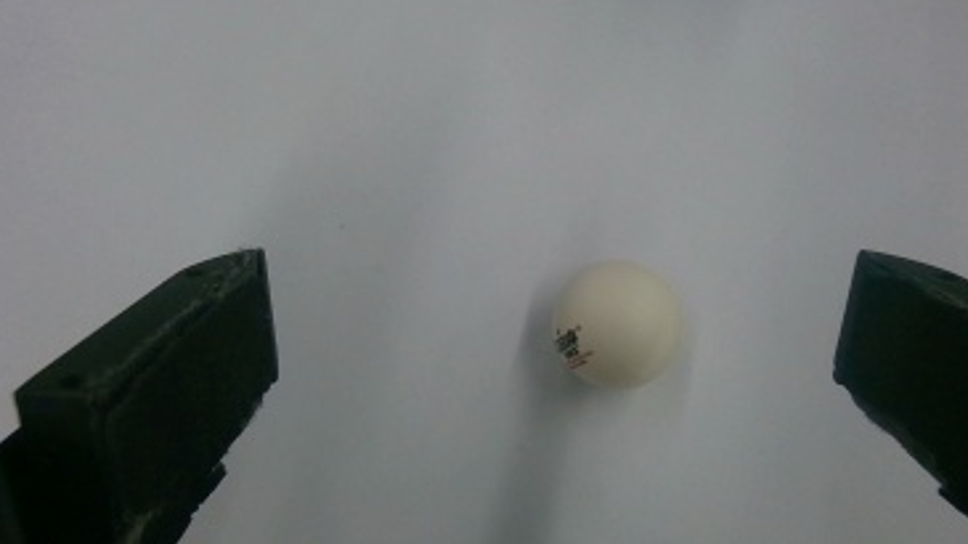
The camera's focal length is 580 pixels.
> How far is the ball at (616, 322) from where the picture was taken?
16.9 cm
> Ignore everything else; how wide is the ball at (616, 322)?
3.8 cm
